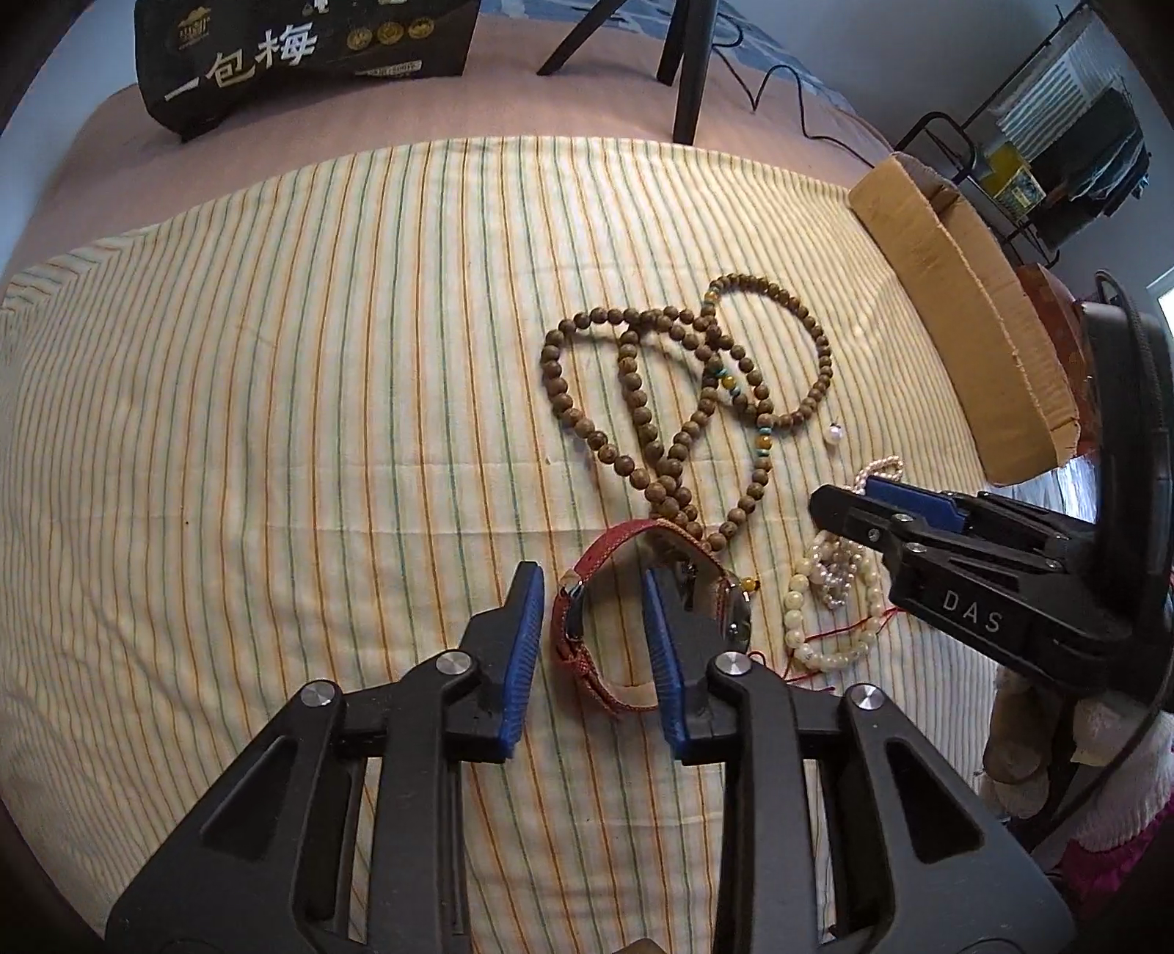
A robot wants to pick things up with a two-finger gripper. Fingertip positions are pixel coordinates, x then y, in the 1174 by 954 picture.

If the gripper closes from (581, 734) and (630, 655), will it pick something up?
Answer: Yes

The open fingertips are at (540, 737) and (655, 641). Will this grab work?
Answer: Yes

